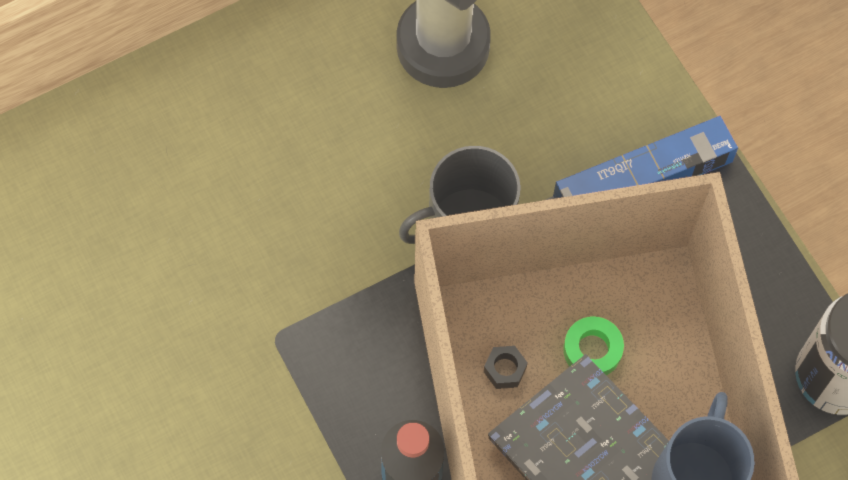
viewer distance to the surface at <159, 358> (feet): 6
the surface at <671, 214> observed depth (feet): 6
camera depth of the nut @ <511, 356> (feet): 6
the mug @ <707, 449> distance from viewpoint (feet): 6
depth reading for the box @ <658, 161> (feet): 6
the surface at <658, 224> z distance from camera (feet): 6
the surface at <804, 211> depth value (feet): 10
